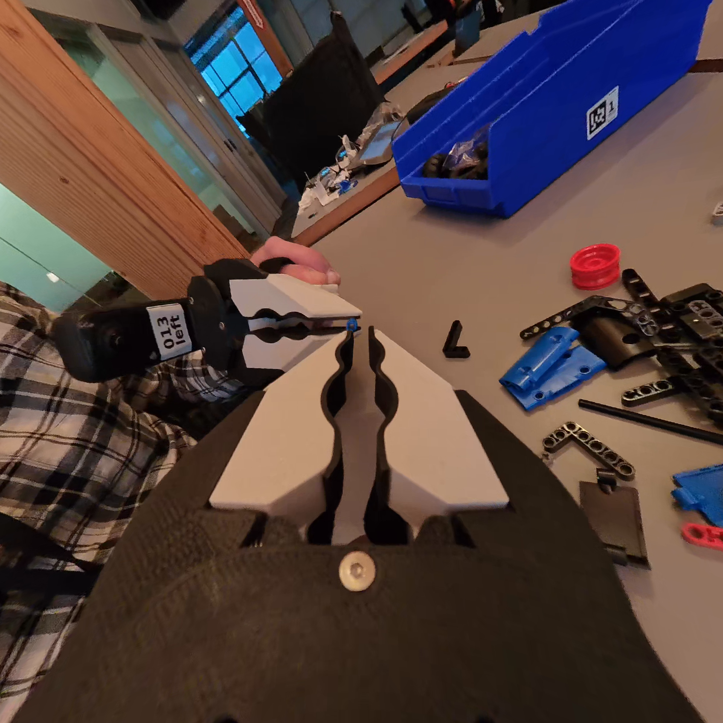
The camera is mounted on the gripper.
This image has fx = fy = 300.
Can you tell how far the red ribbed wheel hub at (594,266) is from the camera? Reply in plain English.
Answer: It's 9.2 inches away.
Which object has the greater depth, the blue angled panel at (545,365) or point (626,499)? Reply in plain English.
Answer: The blue angled panel at (545,365) is the farther one.
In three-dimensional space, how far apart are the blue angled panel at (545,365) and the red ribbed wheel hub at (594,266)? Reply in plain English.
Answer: 3.9 inches
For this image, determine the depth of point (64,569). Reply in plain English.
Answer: 8.5 inches.
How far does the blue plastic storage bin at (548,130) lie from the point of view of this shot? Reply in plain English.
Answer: That's 12.1 inches.
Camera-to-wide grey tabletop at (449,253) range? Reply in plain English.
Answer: Roughly 14.9 inches from the viewpoint.
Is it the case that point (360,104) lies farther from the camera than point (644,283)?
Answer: Yes
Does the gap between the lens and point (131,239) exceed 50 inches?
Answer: No
